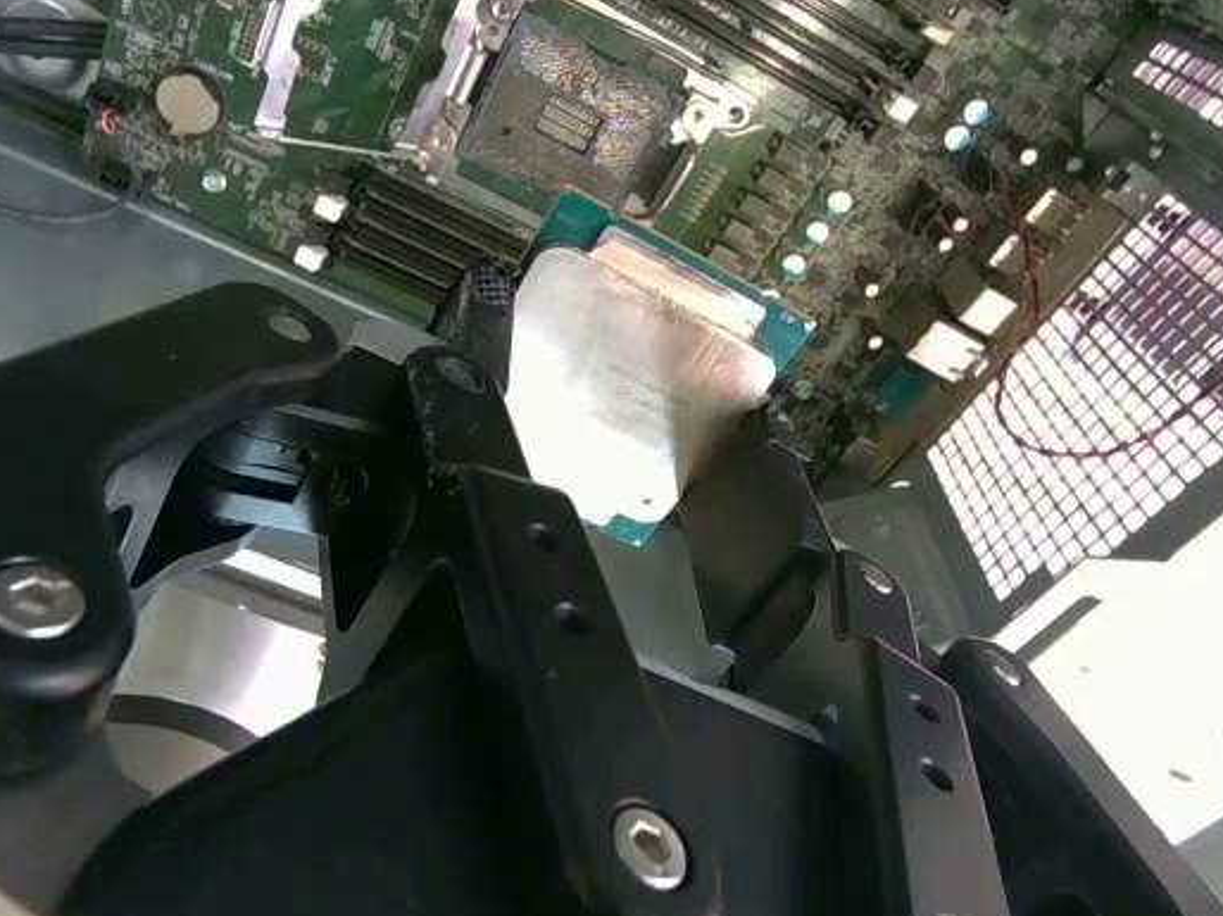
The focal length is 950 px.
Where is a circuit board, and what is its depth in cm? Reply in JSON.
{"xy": [822, 74], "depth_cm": 29.7}
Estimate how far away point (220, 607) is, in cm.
40.8
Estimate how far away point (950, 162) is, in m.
0.31
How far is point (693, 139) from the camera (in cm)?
30.9
